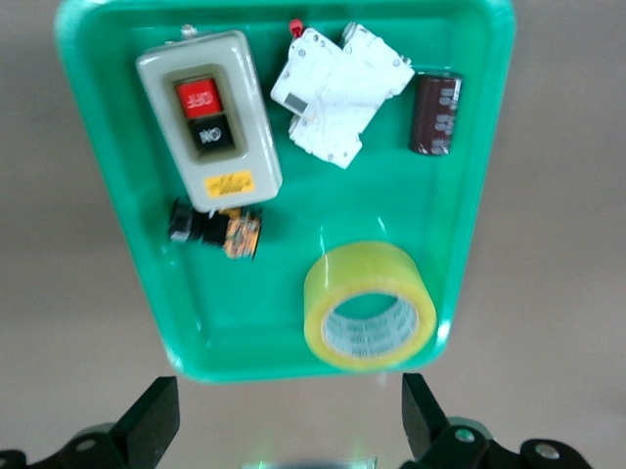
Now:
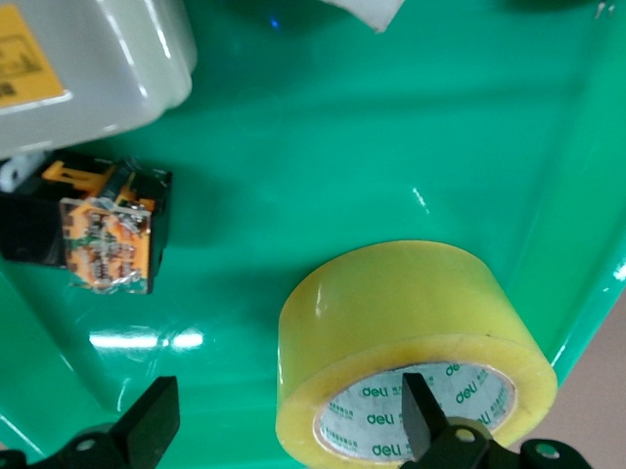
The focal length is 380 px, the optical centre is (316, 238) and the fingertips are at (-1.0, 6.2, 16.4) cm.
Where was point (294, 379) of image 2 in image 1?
[313, 300]
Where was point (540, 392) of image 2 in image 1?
[427, 311]
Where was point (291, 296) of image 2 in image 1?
[312, 268]
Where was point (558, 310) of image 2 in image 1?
[441, 277]
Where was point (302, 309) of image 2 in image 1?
[317, 271]
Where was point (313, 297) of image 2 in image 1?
[323, 265]
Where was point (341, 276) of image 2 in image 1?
[335, 256]
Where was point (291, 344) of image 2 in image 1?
[312, 287]
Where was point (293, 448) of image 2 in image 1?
[312, 340]
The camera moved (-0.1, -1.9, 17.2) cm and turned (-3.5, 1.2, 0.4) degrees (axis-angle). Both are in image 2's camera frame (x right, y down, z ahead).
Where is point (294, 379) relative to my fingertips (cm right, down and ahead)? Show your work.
In image 1: (313, 300)
Lens distortion: small
Corrected for the turn = (313, 300) rotated by (3.5, -1.2, -0.4) degrees = (305, 276)
Parallax in y = 276 - 379 = -103 px
Pixels from centre = 276 - 238 = 38 px
Depth = (focal length * move down - pixels from centre * move ahead) / parallax = (380 * (-1.9) - 38 * 17.2) / (-103) = (-722 - 653.6) / (-103) = -1375.6 / (-103) = 13.4 cm
Right of the camera = (x - centre x) * depth / focal length = (294 - 316) * 13.4 / 380 = -0.8 cm
Down from the camera = (y - centre y) * depth / focal length = (379 - 238) * 13.4 / 380 = 5.0 cm
Offset = (right, down, depth) - fingertips = (-0.8, 5.0, 13.4) - (-1.0, 6.2, 16.4) = (0.2, -1.2, -3.0) cm
Would closing now pinch that exact spot? maybe
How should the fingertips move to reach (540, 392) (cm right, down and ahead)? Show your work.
In image 1: (427, 311)
Lens distortion: small
Corrected for the turn = (427, 311) rotated by (3.5, -1.2, -0.4) degrees = (418, 286)
Parallax in x = 418 - 540 = -122 px
Pixels from centre = 418 - 316 = 102 px
Depth = (focal length * move right - pixels from centre * move ahead) / parallax = (380 * (-0.1) - 102 * 17.2) / (-122) = (-38 - 1754.4) / (-122) = -1792.4 / (-122) = 14.7 cm
Right of the camera = (x - centre x) * depth / focal length = (540 - 316) * 14.7 / 380 = 8.7 cm
Down from the camera = (y - centre y) * depth / focal length = (392 - 238) * 14.7 / 380 = 6.0 cm
Offset = (right, down, depth) - fingertips = (8.7, 6.0, 14.7) - (-1.0, 6.2, 16.4) = (9.7, -0.2, -1.7) cm
Would closing now pinch that exact spot? no
